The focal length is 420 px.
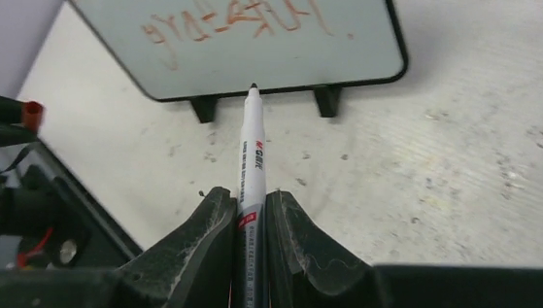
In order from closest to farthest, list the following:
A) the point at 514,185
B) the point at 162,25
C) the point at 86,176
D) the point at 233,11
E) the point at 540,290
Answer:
the point at 540,290 → the point at 514,185 → the point at 233,11 → the point at 162,25 → the point at 86,176

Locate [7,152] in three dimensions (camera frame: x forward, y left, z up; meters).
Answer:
(0.678, 0.436, 0.003)

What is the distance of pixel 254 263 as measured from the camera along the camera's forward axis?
11.1 cm

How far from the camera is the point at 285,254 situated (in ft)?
0.283

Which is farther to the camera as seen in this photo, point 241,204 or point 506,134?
point 506,134

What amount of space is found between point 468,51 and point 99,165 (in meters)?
0.445

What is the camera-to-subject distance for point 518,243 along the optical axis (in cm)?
27.9

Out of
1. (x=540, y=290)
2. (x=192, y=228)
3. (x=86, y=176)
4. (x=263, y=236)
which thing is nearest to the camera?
(x=540, y=290)

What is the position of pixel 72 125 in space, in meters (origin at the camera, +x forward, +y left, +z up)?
(0.605, 0.291, 0.041)

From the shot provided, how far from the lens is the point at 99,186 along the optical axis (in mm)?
534

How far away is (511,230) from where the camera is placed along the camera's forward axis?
0.283 m

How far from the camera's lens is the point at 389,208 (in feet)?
1.082

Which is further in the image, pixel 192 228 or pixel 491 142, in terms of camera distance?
pixel 491 142

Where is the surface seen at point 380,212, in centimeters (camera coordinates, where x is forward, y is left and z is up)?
(33.3, -8.5, -4.5)

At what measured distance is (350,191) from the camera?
0.350m

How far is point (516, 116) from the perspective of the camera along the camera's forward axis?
0.976ft

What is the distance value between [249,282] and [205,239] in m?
0.021

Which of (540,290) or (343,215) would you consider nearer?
(540,290)

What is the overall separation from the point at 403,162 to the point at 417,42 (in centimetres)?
10.2

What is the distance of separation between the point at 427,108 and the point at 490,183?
7.3 centimetres

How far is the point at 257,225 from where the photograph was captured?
12.3cm

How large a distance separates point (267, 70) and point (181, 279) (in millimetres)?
316

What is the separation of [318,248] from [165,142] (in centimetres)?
41.9
